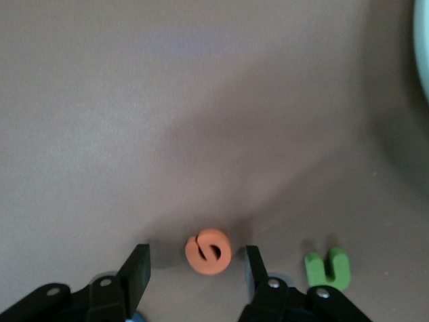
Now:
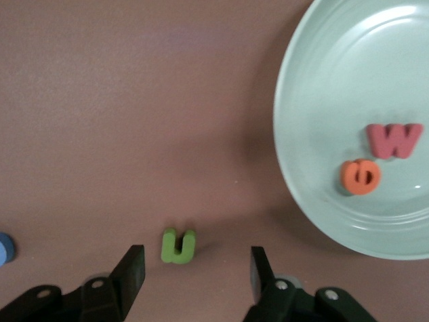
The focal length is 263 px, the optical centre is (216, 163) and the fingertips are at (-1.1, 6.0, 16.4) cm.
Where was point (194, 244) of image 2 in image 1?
[348, 264]
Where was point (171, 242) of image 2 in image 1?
[319, 270]
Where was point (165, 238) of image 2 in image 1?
[309, 267]
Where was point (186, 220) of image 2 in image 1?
[326, 237]
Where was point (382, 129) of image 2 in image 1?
out of view
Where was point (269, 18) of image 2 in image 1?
out of view
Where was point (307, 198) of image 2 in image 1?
out of view
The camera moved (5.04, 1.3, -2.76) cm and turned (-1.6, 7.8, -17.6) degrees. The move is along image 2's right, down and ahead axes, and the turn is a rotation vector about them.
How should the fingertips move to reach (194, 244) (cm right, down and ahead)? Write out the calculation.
In image 1: (348, 264)
Lens distortion: small
Without the rotation = (348, 264) rotated by (1.6, -7.8, 17.6) degrees = (272, 279)
Parallax in x = 272 - 194 = 78 px
Pixels from centre = 272 - 216 = 56 px
Depth = (focal length * move right - pixels from centre * move ahead) / parallax = (263 * 5.04 - 56 * (-2.76)) / 78 = (1325.52 - (-154.56)) / 78 = 1480.08 / 78 = 19.0 cm
Right of the camera = (x - centre x) * depth / focal length = (194 - 216) * 19.0 / 263 = -1.6 cm
Down from the camera = (y - centre y) * depth / focal length = (244 - 163) * 19.0 / 263 = 5.9 cm
From the fingertips = (right, down, depth) - fingertips = (-1.6, 5.9, 19.0) - (-1.1, 6.0, 16.4) = (-0.5, -0.1, 2.6) cm
Between the fingers? no
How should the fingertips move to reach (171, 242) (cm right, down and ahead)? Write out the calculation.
In image 1: (319, 270)
Lens distortion: small
Without the rotation = (319, 270) rotated by (1.6, -7.8, 17.6) degrees = (245, 278)
Parallax in x = 245 - 171 = 74 px
Pixels from centre = 245 - 216 = 29 px
Depth = (focal length * move right - pixels from centre * move ahead) / parallax = (263 * 5.04 - 29 * (-2.76)) / 74 = (1325.52 - (-80.04)) / 74 = 1405.56 / 74 = 19.0 cm
Right of the camera = (x - centre x) * depth / focal length = (171 - 216) * 19.0 / 263 = -3.3 cm
Down from the camera = (y - centre y) * depth / focal length = (242 - 163) * 19.0 / 263 = 5.7 cm
From the fingertips = (right, down, depth) - fingertips = (-3.3, 5.7, 19.0) - (-1.1, 6.0, 16.4) = (-2.2, -0.3, 2.6) cm
Between the fingers? no
